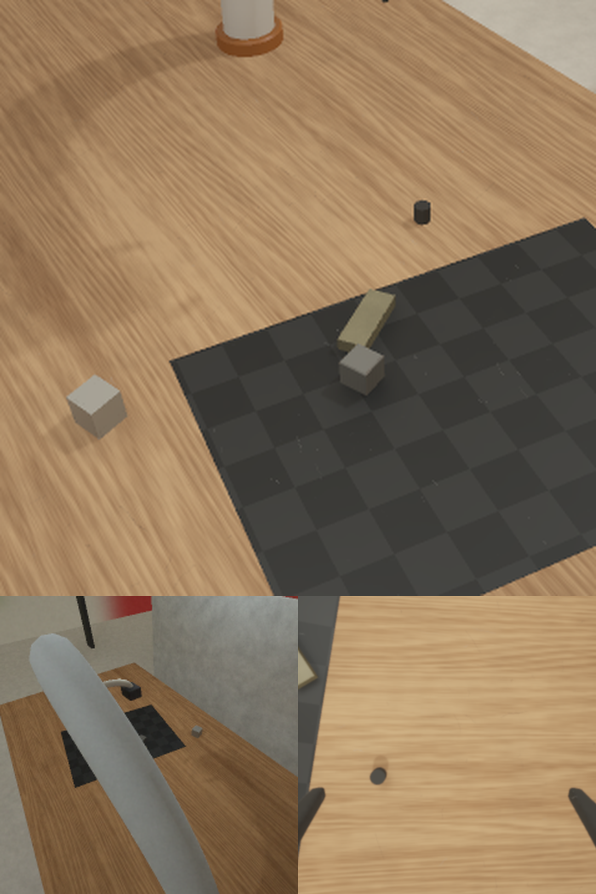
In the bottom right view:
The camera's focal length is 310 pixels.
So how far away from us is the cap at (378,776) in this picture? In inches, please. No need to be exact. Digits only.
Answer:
13
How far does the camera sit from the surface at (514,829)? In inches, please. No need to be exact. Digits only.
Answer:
15
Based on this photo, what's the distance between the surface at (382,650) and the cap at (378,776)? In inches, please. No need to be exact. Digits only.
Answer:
6
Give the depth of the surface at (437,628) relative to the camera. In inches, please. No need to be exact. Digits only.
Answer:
14
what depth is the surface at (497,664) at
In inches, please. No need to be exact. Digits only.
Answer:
14
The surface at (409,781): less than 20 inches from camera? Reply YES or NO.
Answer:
YES
